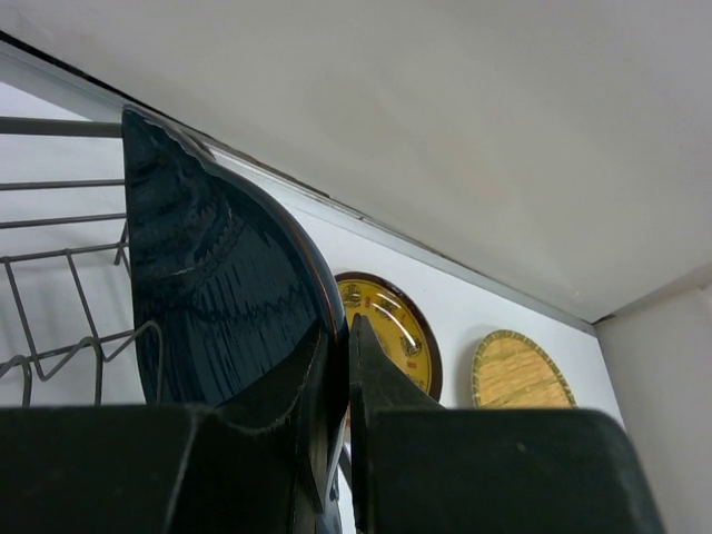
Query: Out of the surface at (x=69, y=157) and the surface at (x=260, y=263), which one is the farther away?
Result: the surface at (x=69, y=157)
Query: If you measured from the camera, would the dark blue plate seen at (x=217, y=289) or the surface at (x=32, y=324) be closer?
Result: the dark blue plate seen at (x=217, y=289)
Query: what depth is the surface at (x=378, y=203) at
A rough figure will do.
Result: 20 in
